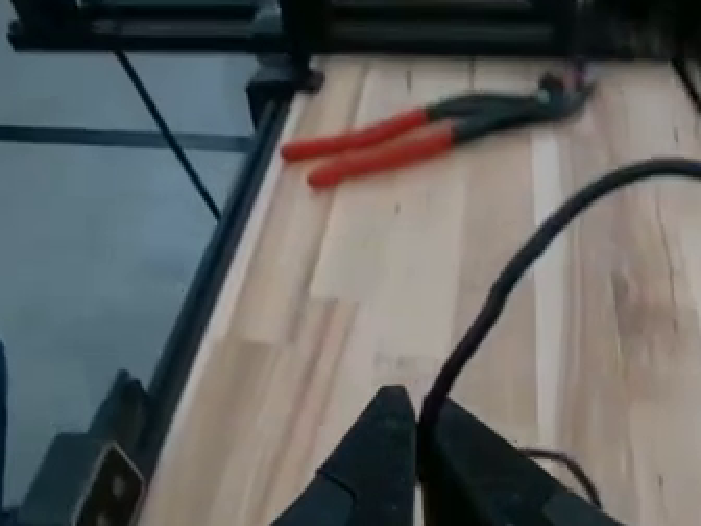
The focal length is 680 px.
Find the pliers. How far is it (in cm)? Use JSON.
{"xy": [478, 113], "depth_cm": 48.8}
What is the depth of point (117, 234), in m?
1.580
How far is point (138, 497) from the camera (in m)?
0.307
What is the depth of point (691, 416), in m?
0.330
